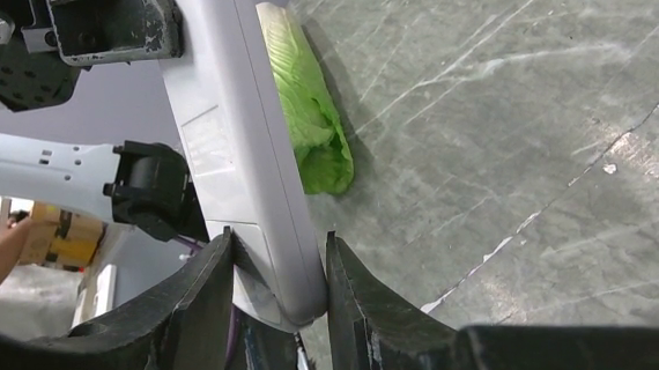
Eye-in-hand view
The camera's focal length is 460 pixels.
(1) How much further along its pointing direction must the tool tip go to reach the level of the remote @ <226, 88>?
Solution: 1.8 cm ahead.
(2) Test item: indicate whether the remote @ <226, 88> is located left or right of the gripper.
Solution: The answer is left.
